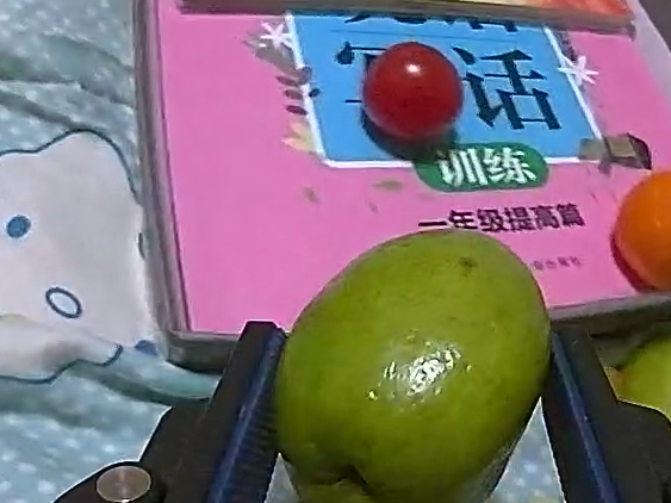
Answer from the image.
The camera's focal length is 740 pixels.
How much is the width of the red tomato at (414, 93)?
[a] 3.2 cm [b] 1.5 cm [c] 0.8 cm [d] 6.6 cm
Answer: a
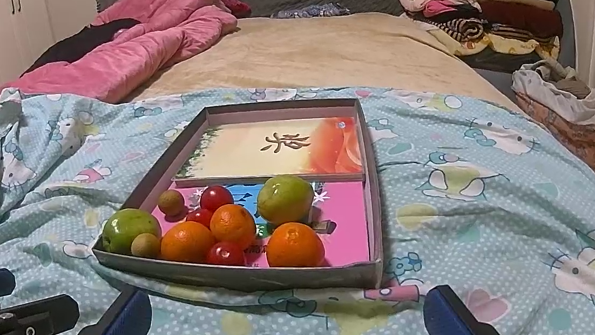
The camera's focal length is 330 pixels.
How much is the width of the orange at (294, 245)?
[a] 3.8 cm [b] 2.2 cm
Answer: a
